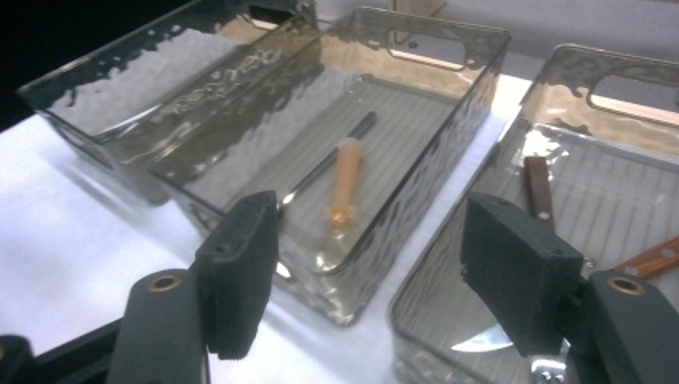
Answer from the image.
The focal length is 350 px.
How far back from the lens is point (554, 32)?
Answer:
1708 millimeters
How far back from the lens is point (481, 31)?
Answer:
296 millimeters
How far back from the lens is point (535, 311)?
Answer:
70 millimeters
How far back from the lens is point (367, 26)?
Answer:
359 millimeters
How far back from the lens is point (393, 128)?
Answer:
337 millimeters
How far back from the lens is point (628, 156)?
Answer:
284 millimeters
